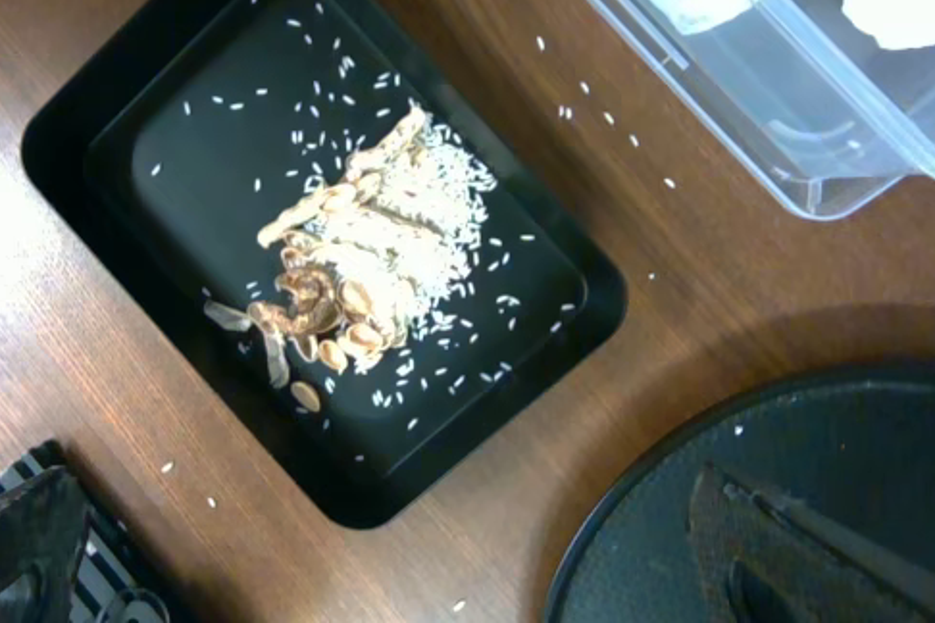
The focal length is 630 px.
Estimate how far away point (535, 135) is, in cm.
32.8
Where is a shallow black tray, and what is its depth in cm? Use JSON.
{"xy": [145, 170], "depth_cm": 34.8}
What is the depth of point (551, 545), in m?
0.341
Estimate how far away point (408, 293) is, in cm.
33.7
